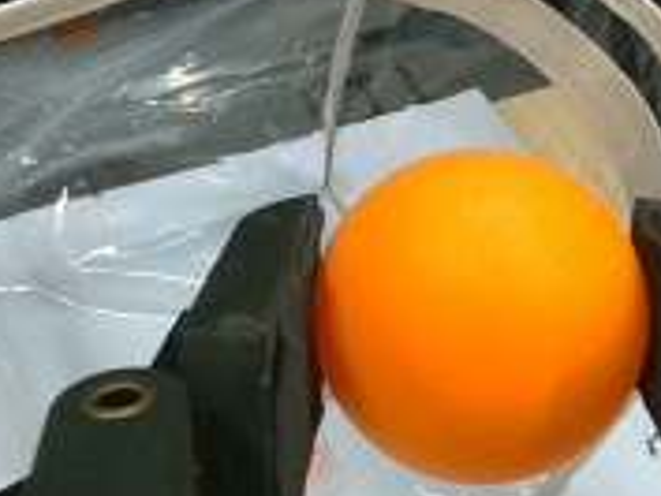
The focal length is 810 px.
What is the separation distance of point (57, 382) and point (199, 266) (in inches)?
3.34

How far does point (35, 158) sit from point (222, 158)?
0.402 ft

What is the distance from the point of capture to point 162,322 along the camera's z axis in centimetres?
40.1

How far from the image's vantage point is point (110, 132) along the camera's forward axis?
0.352 m

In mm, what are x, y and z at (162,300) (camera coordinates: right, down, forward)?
(-80, 25, 407)

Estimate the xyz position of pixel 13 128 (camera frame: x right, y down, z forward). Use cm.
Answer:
(-11.6, -4.4, 30.9)

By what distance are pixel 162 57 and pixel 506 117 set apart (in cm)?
27.2

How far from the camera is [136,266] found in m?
0.416

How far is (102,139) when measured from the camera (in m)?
0.360

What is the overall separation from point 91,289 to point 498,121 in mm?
262

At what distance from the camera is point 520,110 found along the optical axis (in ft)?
1.691

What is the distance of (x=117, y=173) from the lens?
0.424 meters

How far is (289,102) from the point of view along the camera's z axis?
0.412 metres

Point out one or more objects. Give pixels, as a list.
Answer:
- smooth orange ball [479, 315]

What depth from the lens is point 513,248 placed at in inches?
2.89
